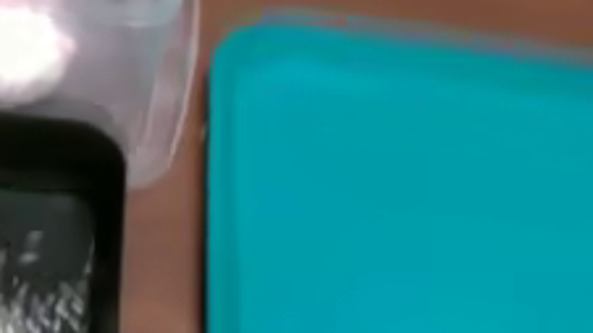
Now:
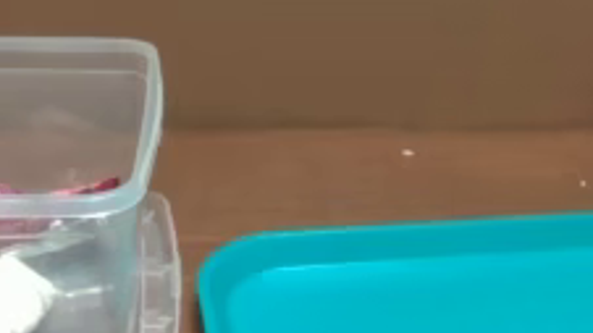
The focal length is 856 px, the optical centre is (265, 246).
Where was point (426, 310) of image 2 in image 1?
[410, 132]
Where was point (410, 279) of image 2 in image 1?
[405, 96]
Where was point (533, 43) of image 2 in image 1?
out of view
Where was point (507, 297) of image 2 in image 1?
[486, 133]
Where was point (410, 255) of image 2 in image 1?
[411, 71]
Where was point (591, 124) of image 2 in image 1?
out of view
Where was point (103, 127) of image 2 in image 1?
out of view
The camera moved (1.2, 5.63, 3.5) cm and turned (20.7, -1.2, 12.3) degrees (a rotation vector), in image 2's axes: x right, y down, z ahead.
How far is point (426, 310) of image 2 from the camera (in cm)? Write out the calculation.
Match in image 1: (410, 132)
Lens distortion: small
Without the rotation = (410, 132) rotated by (-20.7, 1.2, -12.3) degrees = (436, 412)
Shift in y = 412 - 310 = 102 px
Pixels from centre = 412 - 246 = 166 px
Depth = (focal length × move down - pixels from centre × move ahead) / shift = (856 × 5.63 - 166 × 3.5) / 102 = (4819.28 - 581) / 102 = 4238.28 / 102 = 41.6 cm
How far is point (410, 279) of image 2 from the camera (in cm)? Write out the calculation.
Match in image 1: (405, 96)
Lens distortion: small
Without the rotation = (405, 96) rotated by (-20.7, 1.2, -12.3) degrees = (421, 378)
Shift in y = 378 - 279 = 99 px
Pixels from centre = 378 - 246 = 132 px
Depth = (focal length × move down - pixels from centre × move ahead) / shift = (856 × 5.63 - 132 × 3.5) / 99 = (4819.28 - 462) / 99 = 4357.28 / 99 = 44.0 cm
